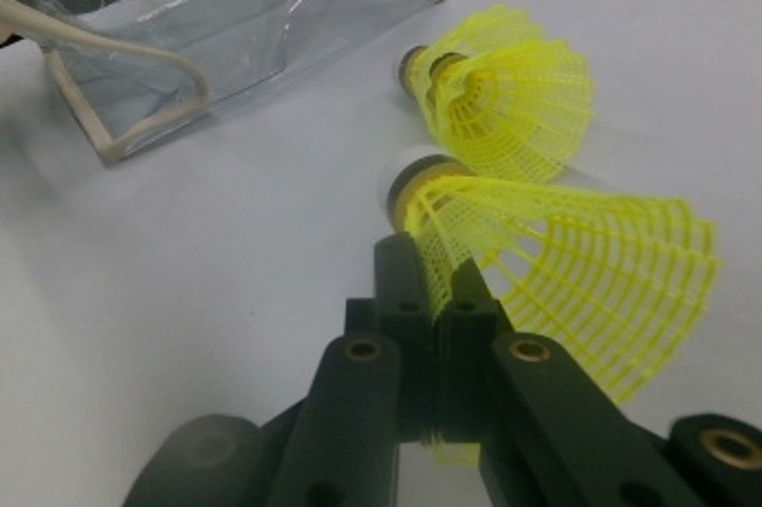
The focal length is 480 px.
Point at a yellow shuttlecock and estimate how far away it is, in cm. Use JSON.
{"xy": [498, 84], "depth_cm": 21.4}
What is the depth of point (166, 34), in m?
0.384
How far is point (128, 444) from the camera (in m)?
0.160
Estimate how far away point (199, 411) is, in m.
0.163
